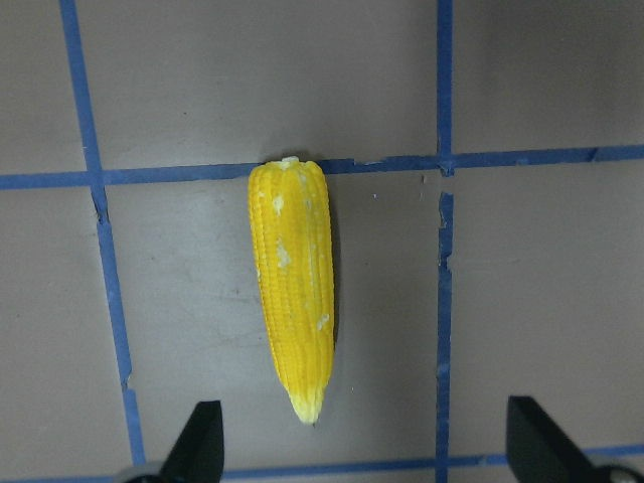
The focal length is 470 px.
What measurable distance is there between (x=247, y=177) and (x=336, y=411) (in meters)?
0.184

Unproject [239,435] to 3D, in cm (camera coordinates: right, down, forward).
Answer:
(-6.5, 14.7, 35.1)

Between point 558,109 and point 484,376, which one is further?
point 484,376

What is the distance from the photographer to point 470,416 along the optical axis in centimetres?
35.4

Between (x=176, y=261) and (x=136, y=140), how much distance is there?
0.083m

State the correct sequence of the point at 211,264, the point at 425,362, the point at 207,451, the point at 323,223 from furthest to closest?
the point at 425,362 > the point at 211,264 > the point at 323,223 > the point at 207,451

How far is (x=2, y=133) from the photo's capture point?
293mm

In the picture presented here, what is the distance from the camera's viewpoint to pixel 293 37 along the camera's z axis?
286 millimetres

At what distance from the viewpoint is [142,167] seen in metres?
0.301

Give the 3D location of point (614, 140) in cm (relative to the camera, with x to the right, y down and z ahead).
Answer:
(19.1, -6.6, 30.7)

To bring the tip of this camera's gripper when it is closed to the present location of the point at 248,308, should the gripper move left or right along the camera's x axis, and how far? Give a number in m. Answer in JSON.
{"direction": "left", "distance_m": 0.067}

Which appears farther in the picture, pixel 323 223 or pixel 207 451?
pixel 323 223

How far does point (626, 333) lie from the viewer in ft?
1.121

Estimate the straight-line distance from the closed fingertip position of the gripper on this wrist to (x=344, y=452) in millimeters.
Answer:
223

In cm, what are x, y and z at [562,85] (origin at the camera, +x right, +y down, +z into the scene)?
(15.2, -10.0, 29.8)

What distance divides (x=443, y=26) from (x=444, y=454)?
0.308m

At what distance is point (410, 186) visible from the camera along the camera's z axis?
0.310 meters

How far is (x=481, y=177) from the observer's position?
31.0 cm

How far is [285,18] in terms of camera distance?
28.3 centimetres

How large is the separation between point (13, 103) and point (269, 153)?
0.529ft

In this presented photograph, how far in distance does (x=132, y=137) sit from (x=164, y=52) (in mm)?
56

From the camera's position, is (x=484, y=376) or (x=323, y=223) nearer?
(x=323, y=223)

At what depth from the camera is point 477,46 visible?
11.44 inches

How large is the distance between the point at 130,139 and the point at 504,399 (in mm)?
324

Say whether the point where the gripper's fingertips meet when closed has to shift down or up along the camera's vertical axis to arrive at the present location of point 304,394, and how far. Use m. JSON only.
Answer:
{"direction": "down", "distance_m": 0.043}

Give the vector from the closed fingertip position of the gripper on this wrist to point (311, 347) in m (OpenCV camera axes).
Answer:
(-0.021, 0.009, 0.132)

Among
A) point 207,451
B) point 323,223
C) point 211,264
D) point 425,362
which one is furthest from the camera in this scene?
point 425,362
